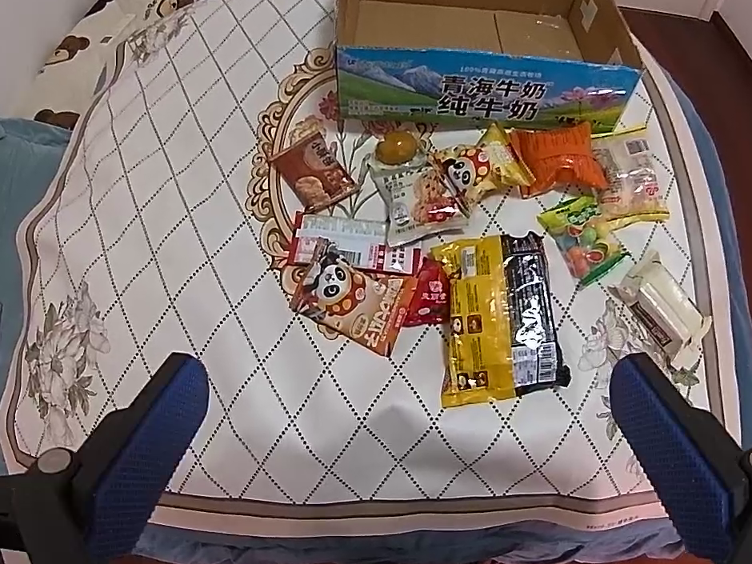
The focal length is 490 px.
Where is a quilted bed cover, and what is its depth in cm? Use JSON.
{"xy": [146, 246], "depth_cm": 47.8}
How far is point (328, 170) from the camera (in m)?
0.530
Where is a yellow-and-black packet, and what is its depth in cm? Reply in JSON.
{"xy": [494, 322], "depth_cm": 43.5}
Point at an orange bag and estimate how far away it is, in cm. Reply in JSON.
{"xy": [560, 158], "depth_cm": 50.6}
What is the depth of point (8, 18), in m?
0.813
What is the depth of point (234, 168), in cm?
53.6
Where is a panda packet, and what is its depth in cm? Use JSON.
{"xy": [350, 302], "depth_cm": 45.6}
